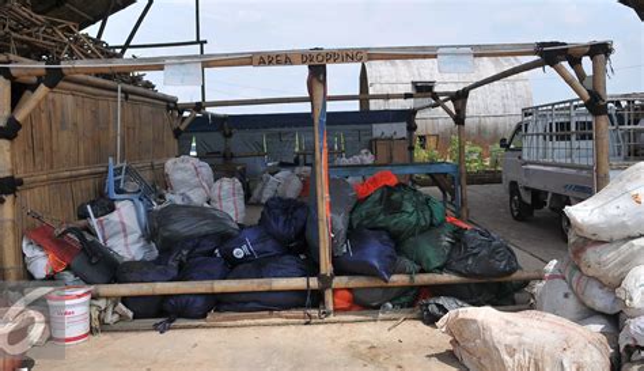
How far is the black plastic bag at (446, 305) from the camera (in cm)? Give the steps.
Edge pixels: (423, 322), (464, 301)
Real size ~ 34.8 cm
Size in pixels = sqrt((464 - 423)**2 + (322 - 301)**2) = 46 px
Focal length ~ 520 px
Distance from the camera = focal length * real size / size in pixels = 520 * 34.8 / 46 = 393.4 cm
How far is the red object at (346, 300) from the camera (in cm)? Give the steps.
Edge pixels: (333, 307), (362, 307)
Real size ~ 23.0 cm
Size in pixels = 362 - 333 = 29 px
Distance from the camera = focal length * real size / size in pixels = 520 * 23.0 / 29 = 412.4 cm
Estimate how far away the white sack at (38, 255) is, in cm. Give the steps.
Edge pixels: (26, 236), (37, 279)
Real size ~ 35.4 cm
Size in pixels = sqrt((37 - 26)**2 + (279 - 236)**2) = 44 px
Distance from the camera = focal length * real size / size in pixels = 520 * 35.4 / 44 = 418.4 cm
